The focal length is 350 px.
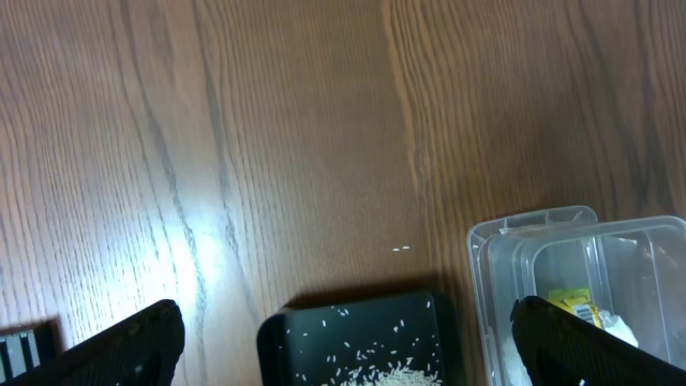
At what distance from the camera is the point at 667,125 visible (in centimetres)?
37.9

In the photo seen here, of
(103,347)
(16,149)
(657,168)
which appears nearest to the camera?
(103,347)

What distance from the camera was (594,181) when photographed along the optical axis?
0.375 meters

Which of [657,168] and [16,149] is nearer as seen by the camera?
[16,149]

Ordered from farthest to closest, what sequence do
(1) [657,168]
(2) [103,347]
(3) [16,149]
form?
1. (1) [657,168]
2. (3) [16,149]
3. (2) [103,347]

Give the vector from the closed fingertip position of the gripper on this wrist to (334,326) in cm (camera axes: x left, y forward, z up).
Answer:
(1.0, 26.5, -10.4)

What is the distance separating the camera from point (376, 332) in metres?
0.362

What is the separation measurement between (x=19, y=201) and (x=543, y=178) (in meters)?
0.546

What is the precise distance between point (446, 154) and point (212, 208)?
0.821 ft

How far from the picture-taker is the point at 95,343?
0.222ft

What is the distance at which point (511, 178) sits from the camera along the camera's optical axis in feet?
1.218

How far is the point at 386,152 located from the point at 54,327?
384mm

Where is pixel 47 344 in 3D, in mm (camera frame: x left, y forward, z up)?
(297, 344, -151)

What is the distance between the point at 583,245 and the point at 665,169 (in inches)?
5.05

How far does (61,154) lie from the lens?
35.2 centimetres

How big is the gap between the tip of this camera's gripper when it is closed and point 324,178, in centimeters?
27.3

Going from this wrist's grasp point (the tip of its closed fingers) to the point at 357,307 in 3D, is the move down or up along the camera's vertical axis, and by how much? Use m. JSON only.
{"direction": "down", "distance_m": 0.084}

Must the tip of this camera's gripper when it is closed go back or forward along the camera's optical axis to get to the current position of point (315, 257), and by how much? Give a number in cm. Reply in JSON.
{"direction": "forward", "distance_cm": 26.7}

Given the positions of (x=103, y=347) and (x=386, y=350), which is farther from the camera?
(x=386, y=350)

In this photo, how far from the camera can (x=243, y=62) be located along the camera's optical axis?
0.360 metres

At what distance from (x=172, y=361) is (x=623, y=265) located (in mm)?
442

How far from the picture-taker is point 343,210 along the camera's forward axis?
36.4 centimetres

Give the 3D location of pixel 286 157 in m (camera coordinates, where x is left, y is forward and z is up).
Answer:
(0.061, 0.361, 0.038)

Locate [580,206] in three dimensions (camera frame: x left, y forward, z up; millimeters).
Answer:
(-254, 372, -13)

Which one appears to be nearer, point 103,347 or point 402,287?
point 103,347

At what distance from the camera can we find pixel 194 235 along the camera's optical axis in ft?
1.171

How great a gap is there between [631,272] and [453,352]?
0.686ft
